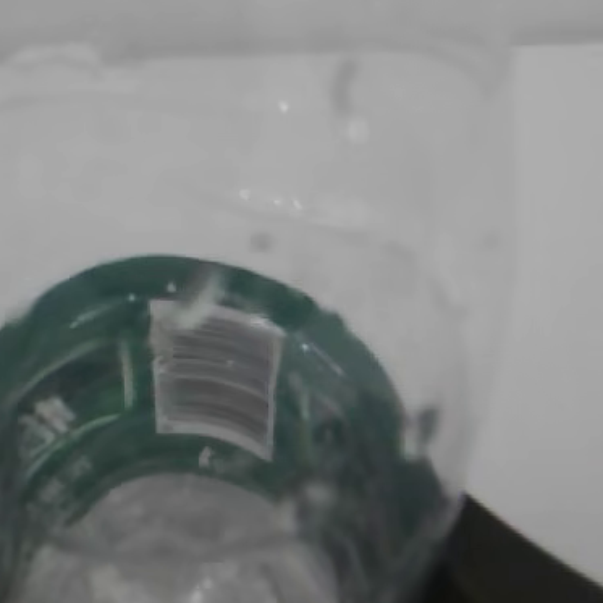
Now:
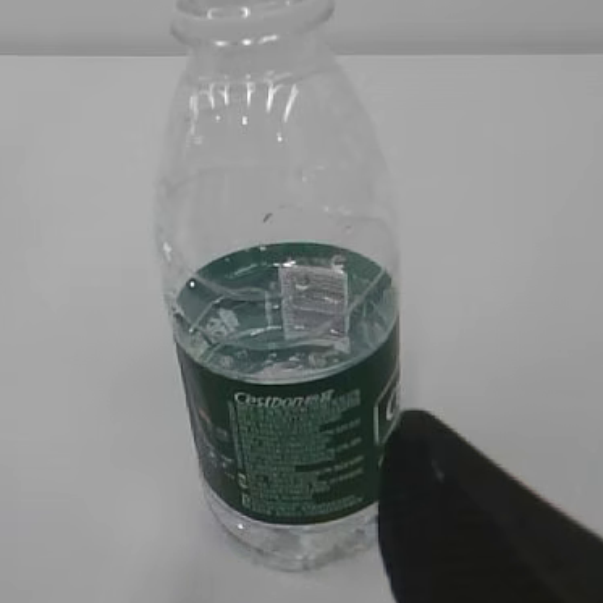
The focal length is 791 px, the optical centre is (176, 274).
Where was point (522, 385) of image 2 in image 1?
hidden
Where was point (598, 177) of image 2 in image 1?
[539, 209]
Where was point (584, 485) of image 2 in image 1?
out of view
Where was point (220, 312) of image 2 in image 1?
moved
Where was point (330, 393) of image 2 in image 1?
moved
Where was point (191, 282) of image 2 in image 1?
moved
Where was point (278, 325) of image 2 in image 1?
moved
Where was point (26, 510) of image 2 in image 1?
out of view
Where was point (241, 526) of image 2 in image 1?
out of view
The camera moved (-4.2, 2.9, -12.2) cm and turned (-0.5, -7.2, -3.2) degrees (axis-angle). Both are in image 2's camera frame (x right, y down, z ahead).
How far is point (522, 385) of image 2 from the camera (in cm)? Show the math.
Same point in image 1: hidden, so can't triangulate
Depth ≈ 27.9 cm
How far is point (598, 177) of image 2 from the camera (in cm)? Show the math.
Same point in image 1: (539, 209)
Lens distortion: small
Corrected for the turn = (539, 209) rotated by (0.5, 7.2, 3.2) degrees = (671, 222)
Parallax in x = 671 - 598 = 73 px
Pixels from centre = 671 - 176 = 495 px
Depth = (focal length × move right - pixels from centre × move ahead) / parallax = (791 × (-4.2) - 495 × (-12.2)) / 73 = (-3322.2 - (-6039)) / 73 = 2716.8 / 73 = 37.2 cm
